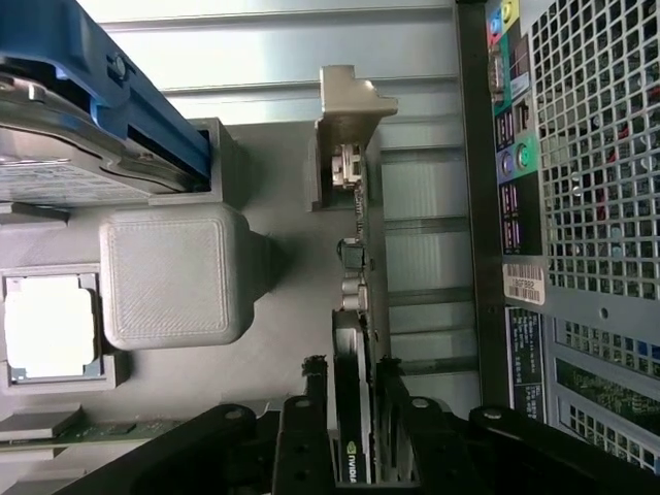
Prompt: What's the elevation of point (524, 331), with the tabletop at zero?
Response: Around 18 millimeters

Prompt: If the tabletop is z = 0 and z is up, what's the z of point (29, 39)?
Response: Around 154 millimeters

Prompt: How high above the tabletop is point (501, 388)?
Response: Around 16 millimeters

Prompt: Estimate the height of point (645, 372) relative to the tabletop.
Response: Around 100 millimeters

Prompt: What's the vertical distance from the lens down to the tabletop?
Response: Around 224 millimeters

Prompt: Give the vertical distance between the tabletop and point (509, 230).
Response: Around 26 millimeters

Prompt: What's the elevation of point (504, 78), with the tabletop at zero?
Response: Around 32 millimeters

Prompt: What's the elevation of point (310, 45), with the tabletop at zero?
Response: Around 0 millimeters

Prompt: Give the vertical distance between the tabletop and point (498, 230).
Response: Around 18 millimeters

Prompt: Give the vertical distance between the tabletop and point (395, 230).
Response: Around 0 millimeters

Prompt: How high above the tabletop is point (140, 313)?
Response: Around 142 millimeters

